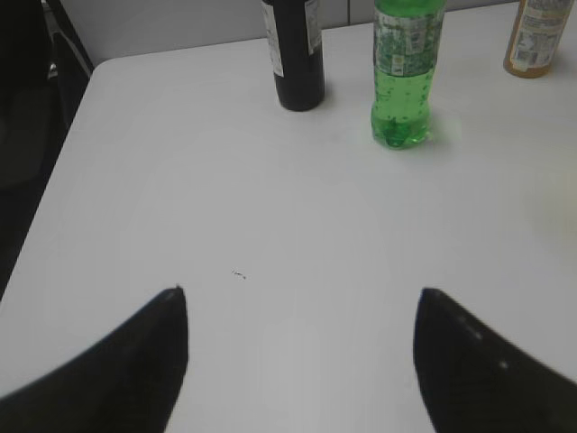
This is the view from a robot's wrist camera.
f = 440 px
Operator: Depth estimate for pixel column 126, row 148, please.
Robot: 19.7 in
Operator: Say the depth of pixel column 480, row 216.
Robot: 15.9 in
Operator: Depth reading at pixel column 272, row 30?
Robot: 18.1 in
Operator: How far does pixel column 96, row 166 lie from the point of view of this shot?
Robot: 19.1 in
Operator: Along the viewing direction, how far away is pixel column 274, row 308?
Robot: 14.1 in
